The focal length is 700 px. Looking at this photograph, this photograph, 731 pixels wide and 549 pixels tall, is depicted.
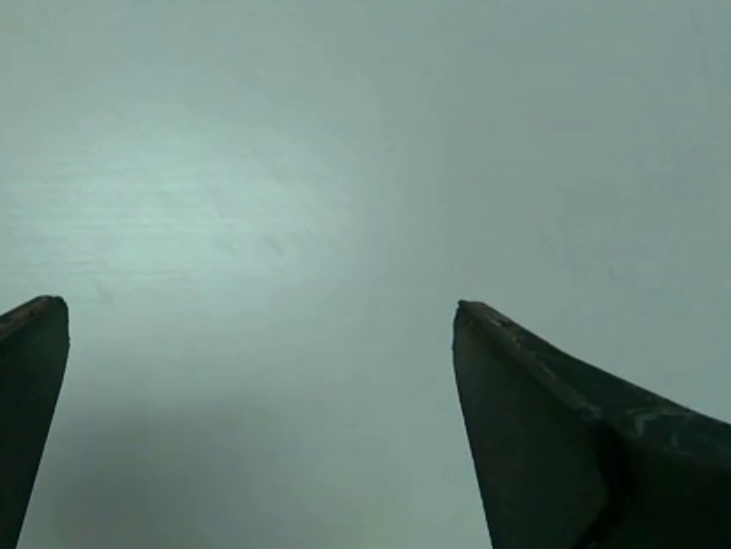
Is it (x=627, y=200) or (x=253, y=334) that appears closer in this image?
(x=253, y=334)

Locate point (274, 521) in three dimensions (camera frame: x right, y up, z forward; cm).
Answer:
(-4.1, -10.9, 30.8)

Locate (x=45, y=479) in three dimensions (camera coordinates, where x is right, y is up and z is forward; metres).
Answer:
(-0.132, -0.085, 0.277)

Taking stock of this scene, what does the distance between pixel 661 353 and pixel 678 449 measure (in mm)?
327

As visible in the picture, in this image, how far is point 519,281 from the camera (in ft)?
1.161

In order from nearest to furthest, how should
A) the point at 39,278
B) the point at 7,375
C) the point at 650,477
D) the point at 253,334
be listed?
the point at 650,477 → the point at 7,375 → the point at 39,278 → the point at 253,334

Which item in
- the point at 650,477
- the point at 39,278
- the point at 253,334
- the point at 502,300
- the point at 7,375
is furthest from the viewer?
the point at 502,300

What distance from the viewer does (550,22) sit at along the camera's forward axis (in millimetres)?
367

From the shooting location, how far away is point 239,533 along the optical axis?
0.303 m

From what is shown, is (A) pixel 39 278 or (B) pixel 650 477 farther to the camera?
(A) pixel 39 278

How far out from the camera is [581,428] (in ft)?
0.292

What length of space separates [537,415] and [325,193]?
230 millimetres

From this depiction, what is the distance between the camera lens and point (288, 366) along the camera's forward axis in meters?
0.313

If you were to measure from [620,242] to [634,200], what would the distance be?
25 millimetres

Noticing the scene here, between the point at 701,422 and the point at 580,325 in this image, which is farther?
the point at 580,325

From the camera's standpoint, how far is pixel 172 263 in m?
0.297

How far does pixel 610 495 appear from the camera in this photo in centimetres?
8.2

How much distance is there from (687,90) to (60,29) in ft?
1.072

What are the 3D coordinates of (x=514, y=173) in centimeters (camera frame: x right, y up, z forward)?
(7.4, 5.1, 35.5)

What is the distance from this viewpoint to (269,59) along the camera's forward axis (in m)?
0.315

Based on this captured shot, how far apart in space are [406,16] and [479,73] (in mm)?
46

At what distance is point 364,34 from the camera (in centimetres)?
33.1

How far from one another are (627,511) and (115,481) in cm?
25.4
